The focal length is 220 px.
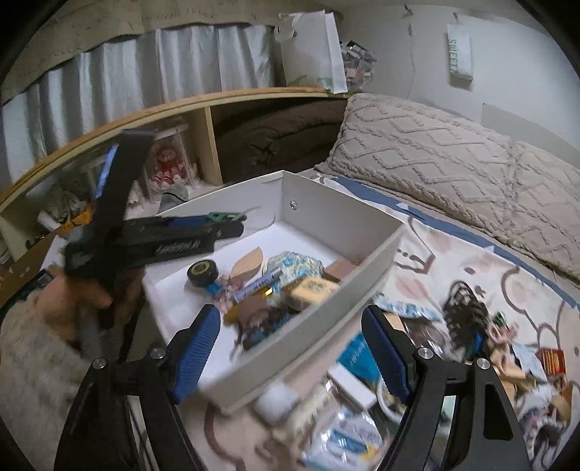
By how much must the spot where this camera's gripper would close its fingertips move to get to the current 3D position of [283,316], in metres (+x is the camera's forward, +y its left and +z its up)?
(0.137, 0.012, -0.046)

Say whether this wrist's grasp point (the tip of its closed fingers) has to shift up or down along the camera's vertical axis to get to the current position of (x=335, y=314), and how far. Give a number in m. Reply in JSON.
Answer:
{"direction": "down", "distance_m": 0.027}

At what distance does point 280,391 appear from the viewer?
0.185 meters

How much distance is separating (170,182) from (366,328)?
66.8 cm

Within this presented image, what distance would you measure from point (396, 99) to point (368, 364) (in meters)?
0.841

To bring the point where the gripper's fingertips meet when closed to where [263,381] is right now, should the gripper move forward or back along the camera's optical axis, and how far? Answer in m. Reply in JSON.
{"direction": "forward", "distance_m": 0.045}

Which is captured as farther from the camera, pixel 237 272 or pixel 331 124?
pixel 331 124

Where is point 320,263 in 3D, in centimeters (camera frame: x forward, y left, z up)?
(35.4, -4.5, -2.1)

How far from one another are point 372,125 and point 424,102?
571mm

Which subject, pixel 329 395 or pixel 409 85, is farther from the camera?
pixel 409 85

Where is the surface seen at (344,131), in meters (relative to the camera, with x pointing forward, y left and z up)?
(0.711, -0.189, 0.426)

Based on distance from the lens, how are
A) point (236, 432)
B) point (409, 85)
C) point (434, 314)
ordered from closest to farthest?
point (236, 432), point (434, 314), point (409, 85)

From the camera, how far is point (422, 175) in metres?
0.563

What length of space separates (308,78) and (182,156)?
0.581 metres

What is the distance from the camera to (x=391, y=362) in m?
0.074

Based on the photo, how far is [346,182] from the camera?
0.614 metres

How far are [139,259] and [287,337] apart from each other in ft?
0.399

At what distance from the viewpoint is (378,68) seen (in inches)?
35.35

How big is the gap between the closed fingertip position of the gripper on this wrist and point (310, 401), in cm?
13.3

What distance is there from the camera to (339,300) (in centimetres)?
20.4

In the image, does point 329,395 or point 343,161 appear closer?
point 329,395

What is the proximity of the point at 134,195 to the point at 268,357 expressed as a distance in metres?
0.624

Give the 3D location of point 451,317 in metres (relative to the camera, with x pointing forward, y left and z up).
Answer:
(0.257, -0.233, -0.100)

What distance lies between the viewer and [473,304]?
8.53 inches

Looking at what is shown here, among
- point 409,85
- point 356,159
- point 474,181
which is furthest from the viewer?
point 409,85

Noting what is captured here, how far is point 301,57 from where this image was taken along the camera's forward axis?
651 mm

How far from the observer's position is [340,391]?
20.4 centimetres
